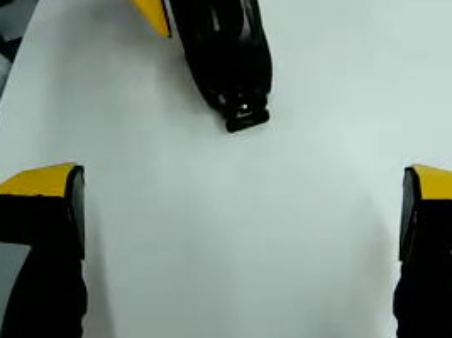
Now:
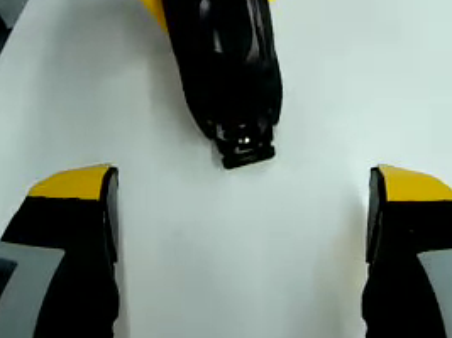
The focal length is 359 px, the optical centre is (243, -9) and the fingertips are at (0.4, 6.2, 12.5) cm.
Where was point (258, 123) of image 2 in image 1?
[254, 90]
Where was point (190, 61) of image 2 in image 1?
[192, 46]
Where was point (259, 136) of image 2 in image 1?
[256, 101]
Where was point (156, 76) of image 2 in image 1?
[162, 67]
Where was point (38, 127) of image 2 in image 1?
[56, 121]
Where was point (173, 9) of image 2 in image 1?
out of view
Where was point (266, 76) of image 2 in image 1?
[257, 51]
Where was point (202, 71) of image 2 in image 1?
[203, 53]
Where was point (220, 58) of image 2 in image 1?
[218, 36]
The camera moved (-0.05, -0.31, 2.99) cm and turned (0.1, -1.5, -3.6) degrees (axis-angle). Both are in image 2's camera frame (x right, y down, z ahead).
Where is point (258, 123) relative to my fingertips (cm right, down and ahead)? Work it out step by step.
Match in image 1: (254, 90)
Lens distortion: too large to triangulate
Estimated depth ≈ 15.1 cm
Right of the camera ≈ 0.7 cm
Down from the camera ≈ 5.8 cm
Offset = (right, down, depth) - fingertips = (0.7, 5.8, 15.1) - (0.4, 6.2, 12.5) = (0.3, -0.4, 2.6) cm
Would closing now pinch that exact spot? no
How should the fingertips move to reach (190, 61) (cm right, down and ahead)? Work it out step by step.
Match in image 1: (192, 46)
Lens distortion: small
With the camera's turn undone = (192, 46) rotated by (-0.1, 1.5, 3.6) degrees = (198, 43)
Shift in y = 43 - 61 = -18 px
Pixels from centre = 43 - (-9) = 52 px
Depth = (focal length * move down - pixels from centre * move ahead) / shift = (359 * (-0.31) - 52 * 2.99) / (-18) = (-111.29 - 155.48) / (-18) = -266.77 / (-18) = 14.8 cm
Right of the camera = (x - centre x) * depth / focal length = (190 - 243) * 14.8 / 359 = -2.2 cm
Down from the camera = (y - centre y) * depth / focal length = (61 - (-9)) * 14.8 / 359 = 2.9 cm
Offset = (right, down, depth) - fingertips = (-2.2, 2.9, 14.8) - (0.4, 6.2, 12.5) = (-2.6, -3.3, 2.3) cm
Would closing now pinch that exact spot? no
